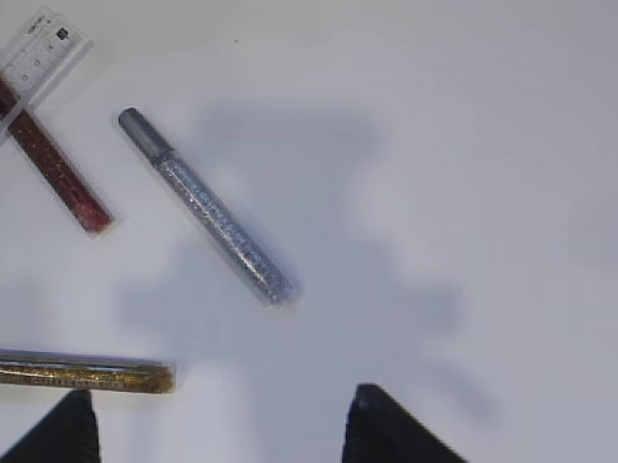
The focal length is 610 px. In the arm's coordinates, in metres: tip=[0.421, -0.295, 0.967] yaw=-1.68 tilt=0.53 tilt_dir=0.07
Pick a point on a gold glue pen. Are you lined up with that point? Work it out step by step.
Gold glue pen: pixel (48, 370)
Going straight down, the gripper lands at: (250, 362)
Error right in the image ≈ -0.098 m
Error up in the image ≈ -0.002 m
Image right, in the arm's axes = (cos(yaw), sin(yaw)) = (cos(-1.68), sin(-1.68)) = (-0.109, -0.994)
Image up, in the arm's axes = (-sin(yaw), cos(yaw)) = (0.994, -0.109)
Move = error right · image right + error up · image up = -0.098 · (-0.109, -0.994) + (-0.002) · (0.994, -0.109) = (0.009, 0.098) m
New position = tip + move = (0.421, -0.295) + (0.009, 0.098) = (0.430, -0.197) m
Distance to move = √(0.009² + 0.098²) = 0.098 m
Lined up (within 0.02 m)? 0.098 ≥ 0.02, so no
